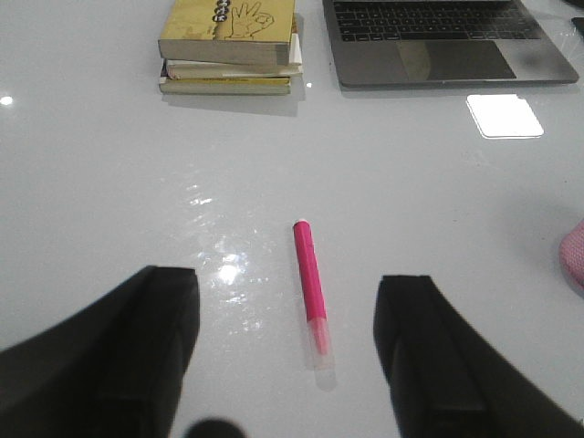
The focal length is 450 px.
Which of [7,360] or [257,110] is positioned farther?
[257,110]

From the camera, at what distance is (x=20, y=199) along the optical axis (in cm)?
42.5

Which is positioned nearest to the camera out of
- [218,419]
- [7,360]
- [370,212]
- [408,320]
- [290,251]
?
[7,360]

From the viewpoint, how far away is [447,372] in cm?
7.8

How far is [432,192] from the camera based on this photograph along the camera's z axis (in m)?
0.448

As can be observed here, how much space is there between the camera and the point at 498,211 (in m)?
0.436

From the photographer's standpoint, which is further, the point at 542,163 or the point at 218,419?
the point at 542,163

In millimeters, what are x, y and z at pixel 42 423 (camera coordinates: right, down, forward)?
(-35, 31, 63)

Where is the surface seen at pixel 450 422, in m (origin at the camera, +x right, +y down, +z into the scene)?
(0.025, 0.035, 0.070)

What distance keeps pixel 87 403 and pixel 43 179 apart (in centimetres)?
42.8

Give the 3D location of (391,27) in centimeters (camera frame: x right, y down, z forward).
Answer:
(13.8, -23.7, 62.5)

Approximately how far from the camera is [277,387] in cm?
32.6

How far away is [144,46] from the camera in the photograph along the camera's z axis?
1.943 ft

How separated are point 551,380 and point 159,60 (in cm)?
53.4

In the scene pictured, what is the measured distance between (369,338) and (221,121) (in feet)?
0.939

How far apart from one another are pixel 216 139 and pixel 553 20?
544mm

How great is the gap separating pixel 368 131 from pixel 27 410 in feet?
1.539

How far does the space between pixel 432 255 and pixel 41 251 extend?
0.342 m

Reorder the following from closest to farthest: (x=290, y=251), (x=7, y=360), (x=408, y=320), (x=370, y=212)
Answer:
(x=7, y=360) → (x=408, y=320) → (x=290, y=251) → (x=370, y=212)

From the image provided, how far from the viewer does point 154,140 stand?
482mm

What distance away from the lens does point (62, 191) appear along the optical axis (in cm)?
43.3

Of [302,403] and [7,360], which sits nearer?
[7,360]

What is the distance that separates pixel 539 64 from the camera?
580 mm
